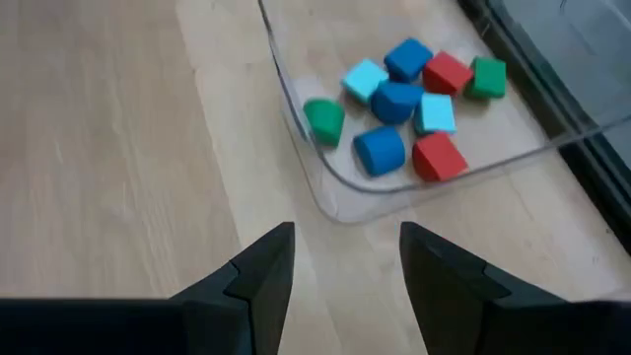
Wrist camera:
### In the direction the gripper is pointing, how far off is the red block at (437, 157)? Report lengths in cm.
About 15.1 centimetres.

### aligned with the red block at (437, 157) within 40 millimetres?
No

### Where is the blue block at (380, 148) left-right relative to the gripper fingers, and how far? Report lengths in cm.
Approximately 3.9 centimetres to the right.

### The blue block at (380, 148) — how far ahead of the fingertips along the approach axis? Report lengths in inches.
Approx. 6.1 inches.

